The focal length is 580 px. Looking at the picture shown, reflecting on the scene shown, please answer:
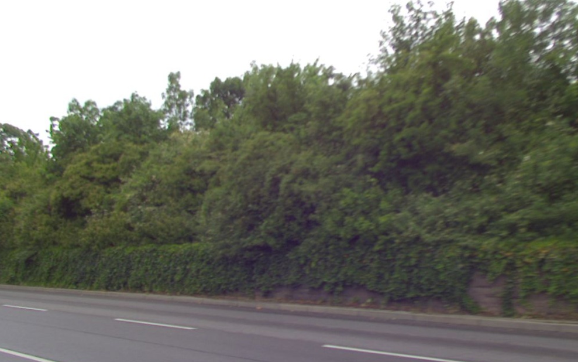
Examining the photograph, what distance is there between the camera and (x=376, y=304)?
501 inches

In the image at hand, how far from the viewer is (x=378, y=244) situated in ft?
42.1

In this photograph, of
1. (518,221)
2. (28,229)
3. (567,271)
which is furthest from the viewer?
(28,229)

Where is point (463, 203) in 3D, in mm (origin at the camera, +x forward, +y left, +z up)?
(12414, -3712, -475)

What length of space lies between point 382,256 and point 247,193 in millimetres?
4220

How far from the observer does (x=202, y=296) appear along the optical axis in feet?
54.5

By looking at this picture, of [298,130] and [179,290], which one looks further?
[298,130]

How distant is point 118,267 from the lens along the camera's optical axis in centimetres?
1987

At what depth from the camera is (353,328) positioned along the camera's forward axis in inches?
424

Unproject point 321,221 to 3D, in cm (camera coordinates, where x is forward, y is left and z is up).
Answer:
(1400, -79, -95)

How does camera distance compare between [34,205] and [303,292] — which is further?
[34,205]

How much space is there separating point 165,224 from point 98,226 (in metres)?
4.07

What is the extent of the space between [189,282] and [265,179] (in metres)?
4.10

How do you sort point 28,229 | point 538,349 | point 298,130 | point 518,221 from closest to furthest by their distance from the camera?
point 538,349 → point 518,221 → point 298,130 → point 28,229

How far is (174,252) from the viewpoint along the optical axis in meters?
18.0

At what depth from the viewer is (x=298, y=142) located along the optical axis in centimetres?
1616

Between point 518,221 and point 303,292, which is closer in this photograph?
point 518,221

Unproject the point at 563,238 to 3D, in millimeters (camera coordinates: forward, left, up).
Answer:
(10501, -5008, -1012)

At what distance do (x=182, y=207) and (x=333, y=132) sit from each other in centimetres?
578

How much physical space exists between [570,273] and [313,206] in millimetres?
6328

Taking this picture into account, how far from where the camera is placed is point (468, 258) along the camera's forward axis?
11439 millimetres

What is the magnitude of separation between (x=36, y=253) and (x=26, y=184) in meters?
10.5

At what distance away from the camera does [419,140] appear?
42.9 feet
